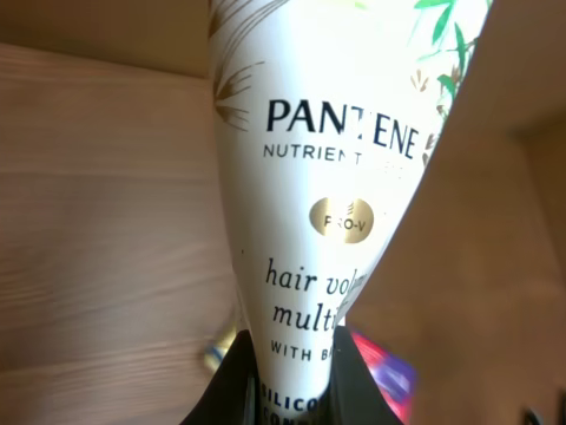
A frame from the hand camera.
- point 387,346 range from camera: 61.9 centimetres
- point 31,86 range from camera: 45.8 centimetres
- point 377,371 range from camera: 52.7 centimetres
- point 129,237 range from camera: 46.7 centimetres
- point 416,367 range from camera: 63.6 centimetres
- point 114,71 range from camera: 51.6 centimetres
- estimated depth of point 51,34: 46.9 centimetres
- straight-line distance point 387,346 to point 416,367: 7.1 centimetres
